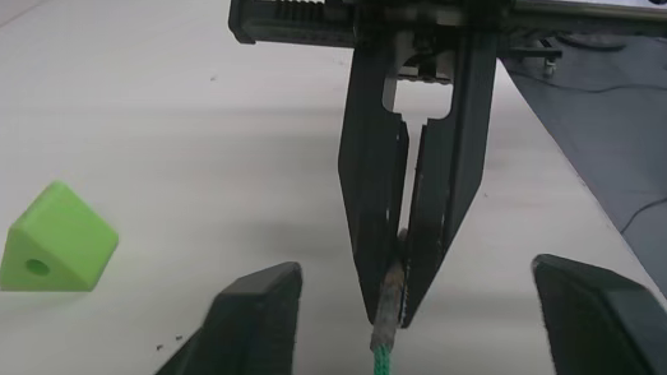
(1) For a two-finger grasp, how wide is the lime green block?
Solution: 3.3 cm, roughly.
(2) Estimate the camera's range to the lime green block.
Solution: It's about 16.8 cm away.
